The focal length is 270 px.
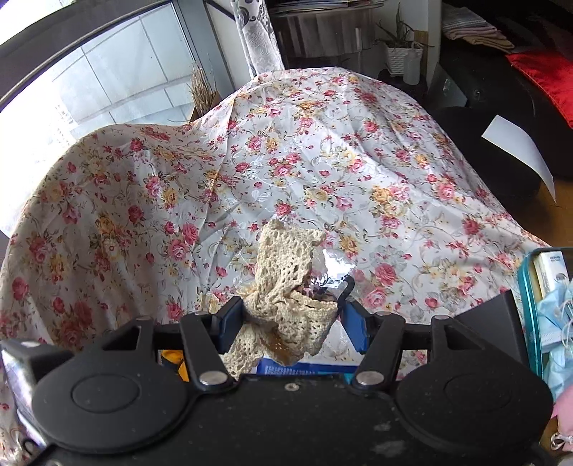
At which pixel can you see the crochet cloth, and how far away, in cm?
(287, 287), 12.3 cm

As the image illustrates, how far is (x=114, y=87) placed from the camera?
91.4 cm

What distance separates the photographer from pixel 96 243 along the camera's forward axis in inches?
9.89

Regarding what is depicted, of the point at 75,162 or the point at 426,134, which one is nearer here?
the point at 75,162

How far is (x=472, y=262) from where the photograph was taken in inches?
10.52

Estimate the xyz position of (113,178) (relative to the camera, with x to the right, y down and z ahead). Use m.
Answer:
(-0.238, -0.077, 0.292)

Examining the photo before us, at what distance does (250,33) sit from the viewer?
2.021 ft

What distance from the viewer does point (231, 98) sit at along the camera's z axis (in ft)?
1.56

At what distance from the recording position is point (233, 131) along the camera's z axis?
45.2cm

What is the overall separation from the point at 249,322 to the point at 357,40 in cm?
76.6

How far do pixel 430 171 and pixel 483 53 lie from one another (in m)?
0.87

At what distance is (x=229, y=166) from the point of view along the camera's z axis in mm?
427

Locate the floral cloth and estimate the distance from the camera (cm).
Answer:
(287, 161), 41.4 cm

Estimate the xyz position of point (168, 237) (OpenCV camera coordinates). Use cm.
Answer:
(-16.4, 0.2, 32.6)

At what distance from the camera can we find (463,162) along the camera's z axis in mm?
421

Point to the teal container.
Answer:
(537,305)

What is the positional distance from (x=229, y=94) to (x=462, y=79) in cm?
98.3

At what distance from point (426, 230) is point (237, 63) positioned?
109.5 cm

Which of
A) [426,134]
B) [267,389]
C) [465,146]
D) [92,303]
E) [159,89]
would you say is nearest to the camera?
[267,389]

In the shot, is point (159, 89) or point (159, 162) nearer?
point (159, 162)
